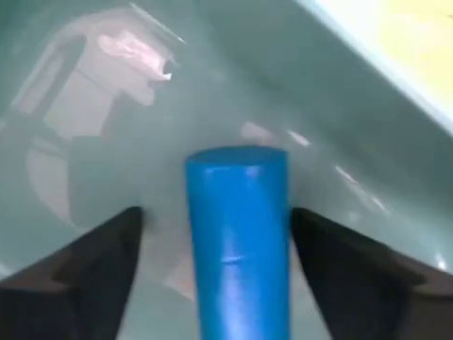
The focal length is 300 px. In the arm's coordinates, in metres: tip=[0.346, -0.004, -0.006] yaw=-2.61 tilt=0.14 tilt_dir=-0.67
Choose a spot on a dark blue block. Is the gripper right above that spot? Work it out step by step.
Dark blue block: pixel (238, 231)
Spot straight below the gripper: (221, 218)
Offset right in the picture ≈ 0.005 m
Offset up in the picture ≈ 0.003 m
Picture right, in the arm's axes = (cos(yaw), sin(yaw)) = (cos(-2.61), sin(-2.61)) = (-0.862, -0.507)
Picture up, in the arm's axes = (-sin(yaw), cos(yaw)) = (0.507, -0.862)
Move = offset right · picture right + offset up · picture up = 0.005 · (-0.862, -0.507) + 0.003 · (0.507, -0.862) = (-0.003, -0.005) m
Goal = tip + move = (0.346, -0.004) + (-0.003, -0.005) = (0.343, -0.009) m
Distance to move = √((-0.003)² + (-0.005)²) = 0.006 m
Lined up (within 0.02 m)? 0.006 < 0.02, so yes
